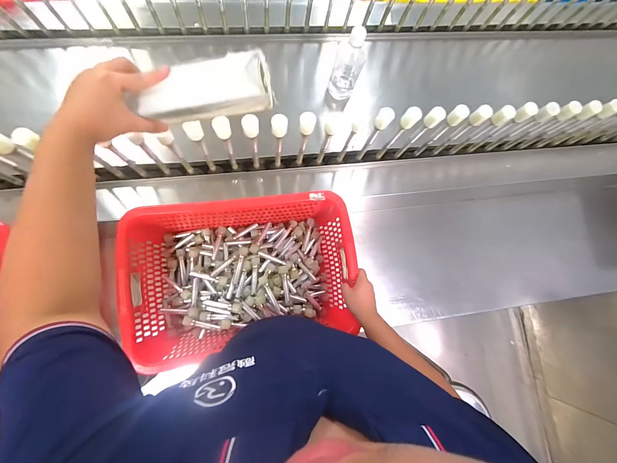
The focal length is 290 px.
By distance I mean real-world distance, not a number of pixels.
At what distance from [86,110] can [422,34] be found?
803 millimetres

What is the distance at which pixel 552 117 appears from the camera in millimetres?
589

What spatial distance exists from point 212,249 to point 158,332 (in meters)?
0.235

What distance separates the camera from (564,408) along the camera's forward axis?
1331mm

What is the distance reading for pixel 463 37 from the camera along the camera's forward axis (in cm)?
80.5

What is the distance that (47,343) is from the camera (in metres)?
0.277

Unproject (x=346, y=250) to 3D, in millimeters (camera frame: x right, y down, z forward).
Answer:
(88, 45, 674)

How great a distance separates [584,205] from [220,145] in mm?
1276

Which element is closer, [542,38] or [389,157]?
[389,157]

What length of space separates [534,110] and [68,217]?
0.783 metres

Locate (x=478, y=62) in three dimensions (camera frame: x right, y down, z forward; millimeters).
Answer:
(505, -502, 880)

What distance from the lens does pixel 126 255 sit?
620mm

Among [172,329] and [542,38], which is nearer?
[172,329]

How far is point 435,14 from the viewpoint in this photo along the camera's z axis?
2.422ft

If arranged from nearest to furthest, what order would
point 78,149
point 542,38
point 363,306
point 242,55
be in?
point 78,149, point 242,55, point 363,306, point 542,38

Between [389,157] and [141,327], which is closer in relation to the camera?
[141,327]

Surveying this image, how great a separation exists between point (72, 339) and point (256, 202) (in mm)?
476

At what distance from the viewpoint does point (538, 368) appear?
56.26 inches

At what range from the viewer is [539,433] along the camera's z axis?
1.401 meters

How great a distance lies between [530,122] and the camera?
61.1cm

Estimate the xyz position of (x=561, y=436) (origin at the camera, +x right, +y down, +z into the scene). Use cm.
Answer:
(118.5, 96.2, 134.0)

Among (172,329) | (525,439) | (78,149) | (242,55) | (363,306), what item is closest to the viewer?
(78,149)

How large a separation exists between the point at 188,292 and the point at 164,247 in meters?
0.135
